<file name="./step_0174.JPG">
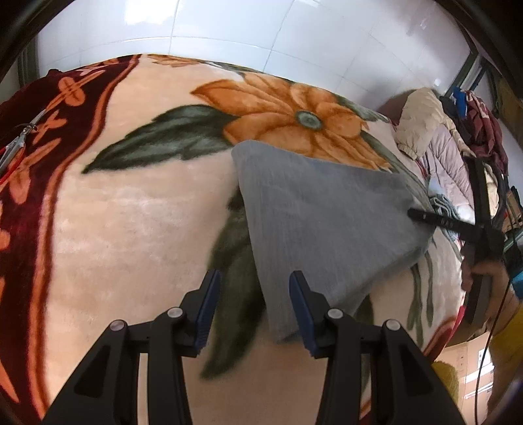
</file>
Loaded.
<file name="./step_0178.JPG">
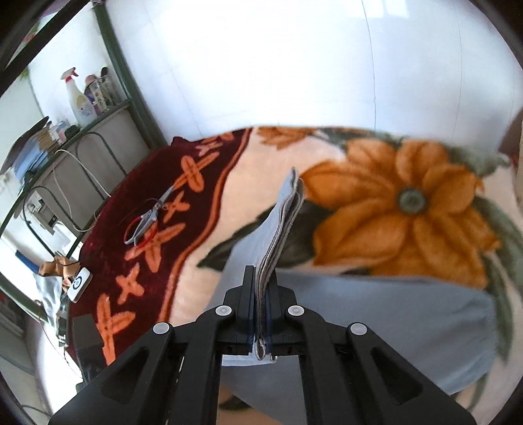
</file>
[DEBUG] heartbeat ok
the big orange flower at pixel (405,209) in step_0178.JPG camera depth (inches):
12.8
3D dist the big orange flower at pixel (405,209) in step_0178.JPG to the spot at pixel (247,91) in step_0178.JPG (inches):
22.6
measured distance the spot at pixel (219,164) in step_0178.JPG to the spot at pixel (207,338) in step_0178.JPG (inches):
20.4
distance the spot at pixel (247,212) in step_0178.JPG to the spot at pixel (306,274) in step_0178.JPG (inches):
7.9
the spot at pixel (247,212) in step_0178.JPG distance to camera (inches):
16.9
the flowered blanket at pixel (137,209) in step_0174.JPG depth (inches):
6.8
